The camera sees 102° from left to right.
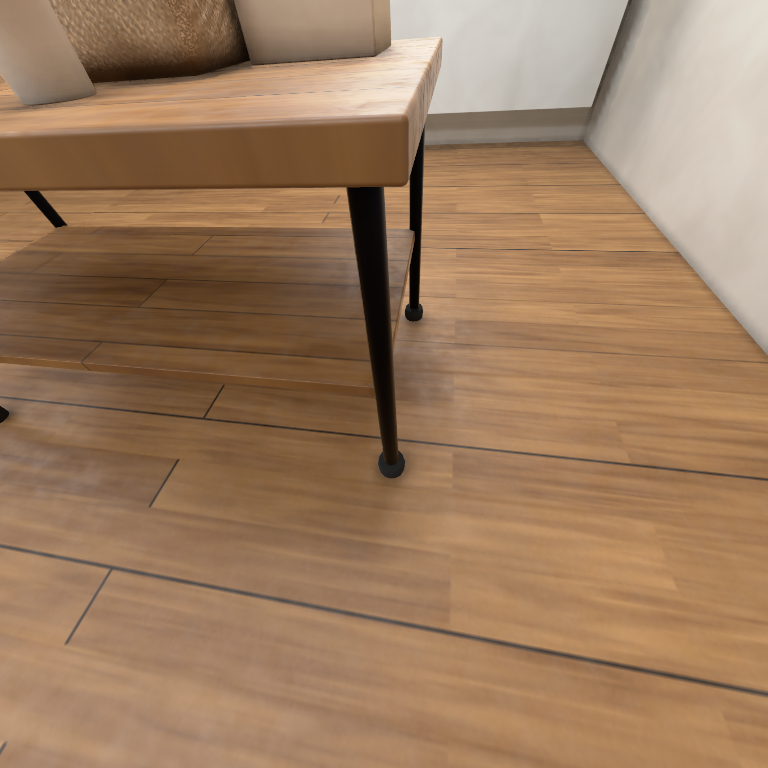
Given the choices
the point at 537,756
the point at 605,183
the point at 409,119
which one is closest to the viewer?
the point at 409,119

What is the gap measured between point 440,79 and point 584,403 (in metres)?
2.600

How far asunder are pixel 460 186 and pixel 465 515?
214.3cm

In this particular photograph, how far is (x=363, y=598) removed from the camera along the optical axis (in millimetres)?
663

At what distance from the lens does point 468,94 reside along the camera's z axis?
2.255 metres

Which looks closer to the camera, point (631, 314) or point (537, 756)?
point (537, 756)

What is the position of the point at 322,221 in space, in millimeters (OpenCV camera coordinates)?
(-373, -985, 1863)

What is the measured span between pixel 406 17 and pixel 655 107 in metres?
1.643

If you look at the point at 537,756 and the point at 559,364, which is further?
the point at 559,364

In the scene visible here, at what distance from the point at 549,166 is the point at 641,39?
71.7 cm

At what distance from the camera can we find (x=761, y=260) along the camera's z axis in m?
1.056

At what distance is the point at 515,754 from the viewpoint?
0.514 meters

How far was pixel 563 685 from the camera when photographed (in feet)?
1.843

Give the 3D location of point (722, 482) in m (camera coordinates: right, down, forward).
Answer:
(0.846, 0.246, 0.768)

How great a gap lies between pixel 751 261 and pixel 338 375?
1.532 m

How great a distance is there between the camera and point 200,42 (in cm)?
44.0

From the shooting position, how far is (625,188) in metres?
1.885

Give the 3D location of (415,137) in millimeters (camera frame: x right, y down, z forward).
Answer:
(30, -234, 292)

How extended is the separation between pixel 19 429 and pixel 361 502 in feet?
3.828

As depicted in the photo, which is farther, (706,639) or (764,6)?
(764,6)

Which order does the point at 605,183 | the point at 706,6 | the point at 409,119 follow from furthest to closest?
1. the point at 605,183
2. the point at 706,6
3. the point at 409,119

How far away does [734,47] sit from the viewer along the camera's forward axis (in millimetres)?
1225

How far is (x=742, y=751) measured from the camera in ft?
1.646
